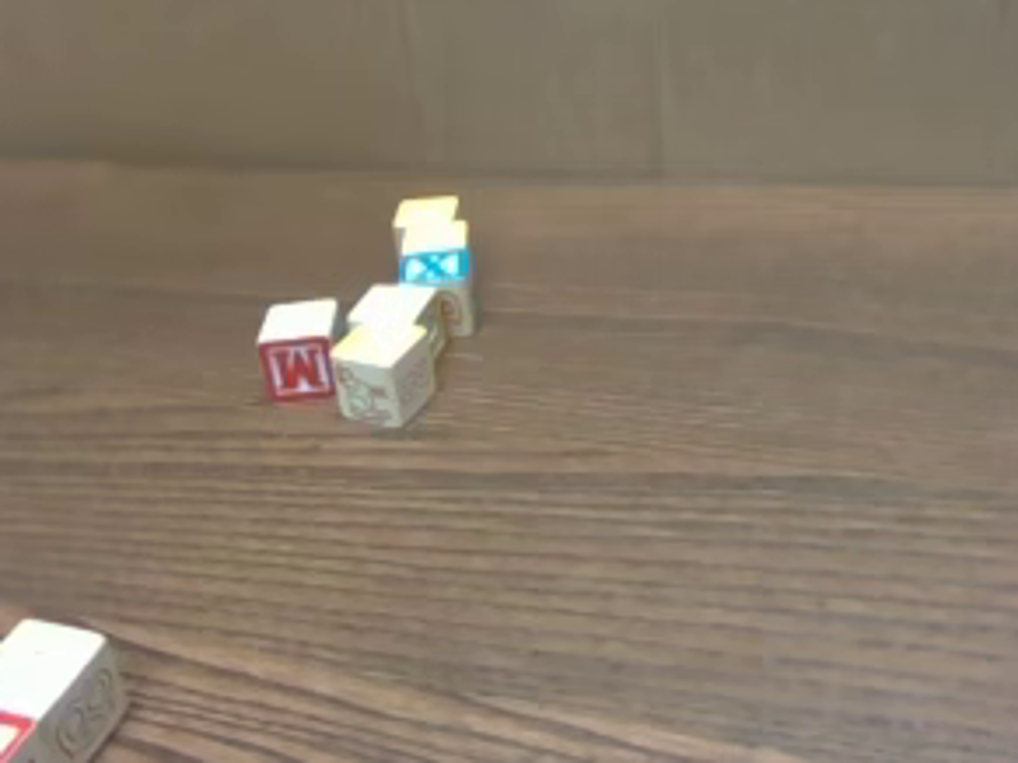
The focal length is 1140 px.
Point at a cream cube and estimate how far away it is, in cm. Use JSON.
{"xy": [386, 383], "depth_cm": 44.4}
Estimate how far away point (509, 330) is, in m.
0.51
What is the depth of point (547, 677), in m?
0.33
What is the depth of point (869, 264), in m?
0.53
